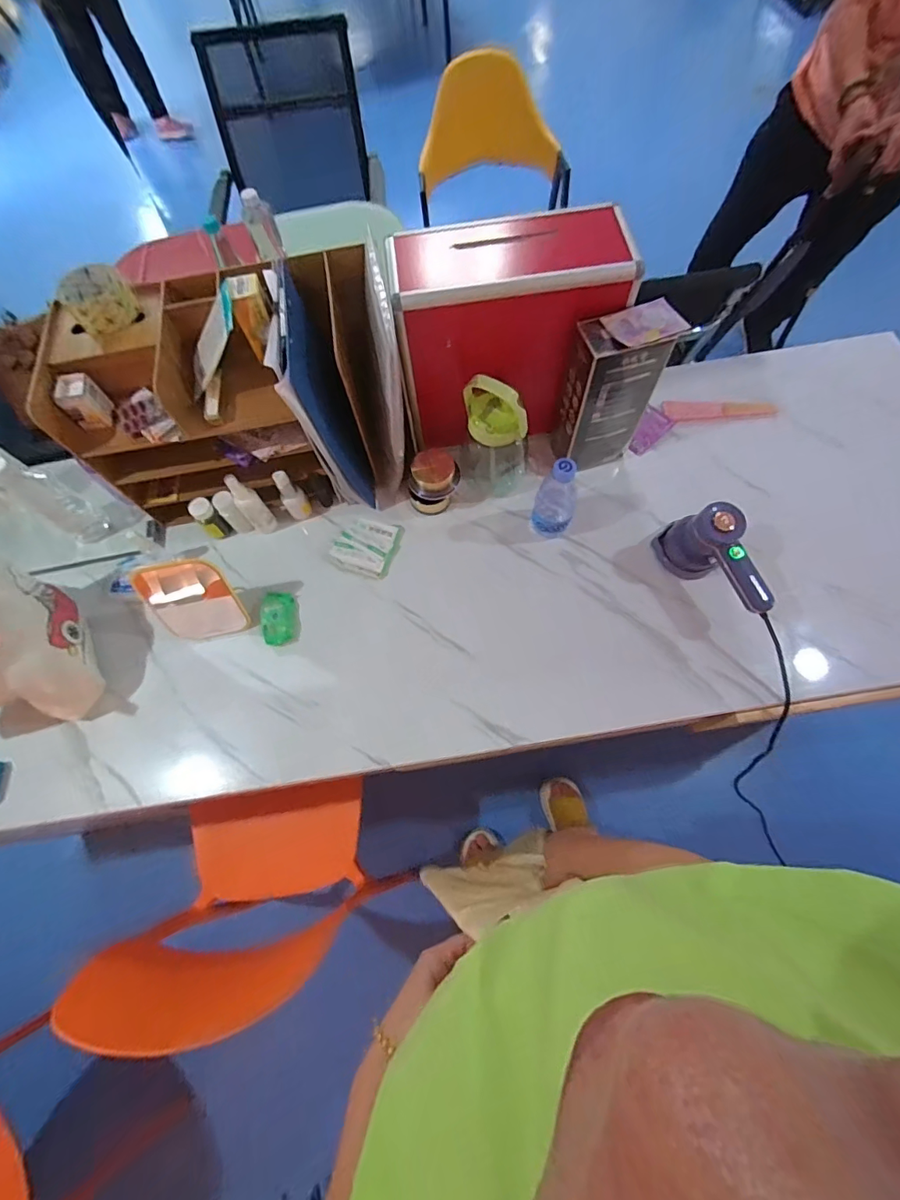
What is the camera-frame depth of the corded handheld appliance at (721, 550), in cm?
71.2
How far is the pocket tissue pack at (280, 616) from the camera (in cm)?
74.6
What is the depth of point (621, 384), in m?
0.699
